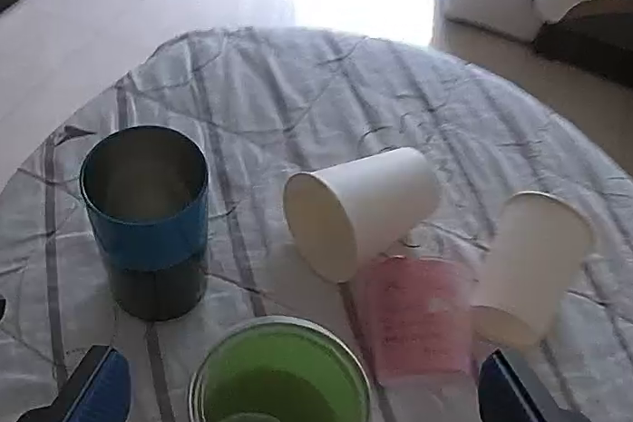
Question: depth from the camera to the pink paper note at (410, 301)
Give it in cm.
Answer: 30.5 centimeters.

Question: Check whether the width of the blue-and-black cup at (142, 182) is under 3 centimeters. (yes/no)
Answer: No.

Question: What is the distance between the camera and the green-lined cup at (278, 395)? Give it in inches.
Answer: 8.9 inches.

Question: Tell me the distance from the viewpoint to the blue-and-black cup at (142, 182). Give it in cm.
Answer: 29.7 centimeters.

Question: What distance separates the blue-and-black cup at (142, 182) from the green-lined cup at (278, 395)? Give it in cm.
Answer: 14.0 centimeters.

